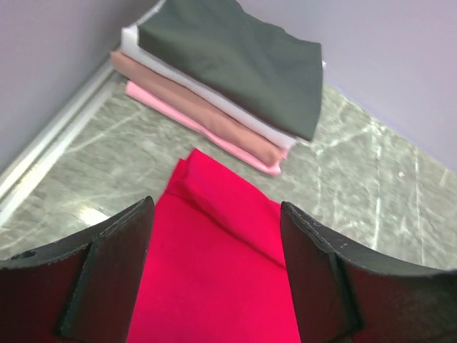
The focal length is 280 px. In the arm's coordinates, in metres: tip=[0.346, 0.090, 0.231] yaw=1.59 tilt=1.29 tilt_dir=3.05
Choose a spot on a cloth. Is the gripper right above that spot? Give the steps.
Cloth: pixel (133, 91)
Where the gripper would land: (158, 251)
Gap right in the picture ≈ -0.058 m
Gap up in the picture ≈ 0.204 m
Picture right, in the arm's axes = (cos(yaw), sin(yaw)) = (cos(1.59), sin(1.59)) = (-0.019, 1.000)
Picture up, in the arm's axes = (-sin(yaw), cos(yaw)) = (-1.000, -0.019)
Move = gap right × picture right + gap up × picture up = -0.058 × (-0.019, 1.000) + 0.204 × (-1.000, -0.019) = (-0.203, -0.062) m
Target = tip + move = (0.346, 0.090) + (-0.203, -0.062) = (0.143, 0.028) m
Length of the move = √((-0.203)² + (-0.062)²) = 0.212 m
Lined up (within 0.02 m)? 0.212 ≥ 0.02, so no
